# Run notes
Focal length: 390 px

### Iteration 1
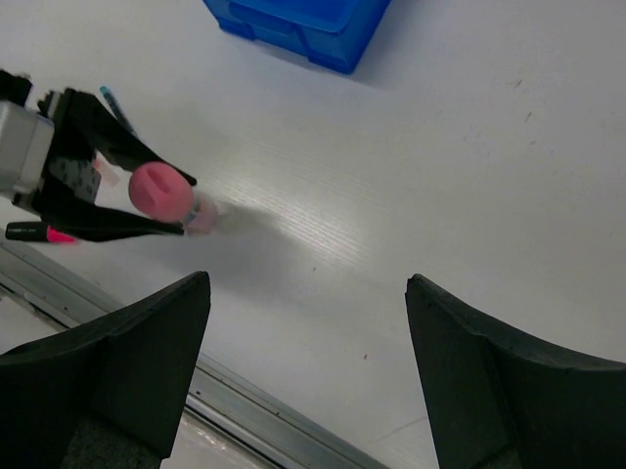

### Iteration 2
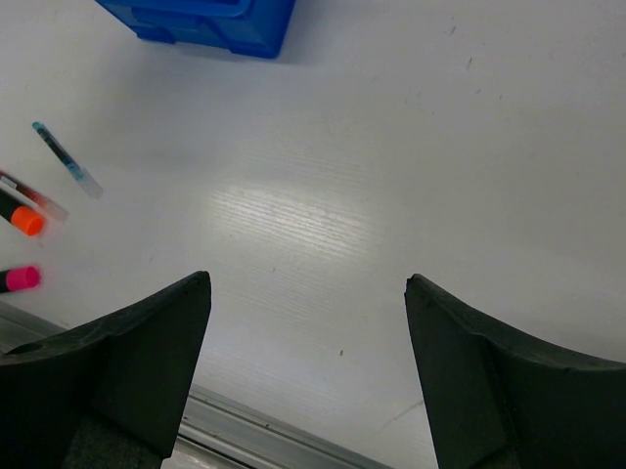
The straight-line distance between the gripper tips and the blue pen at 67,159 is 44.9 centimetres.
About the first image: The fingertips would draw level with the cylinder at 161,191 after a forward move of 13.0 centimetres.
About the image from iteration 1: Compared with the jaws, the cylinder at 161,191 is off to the left.
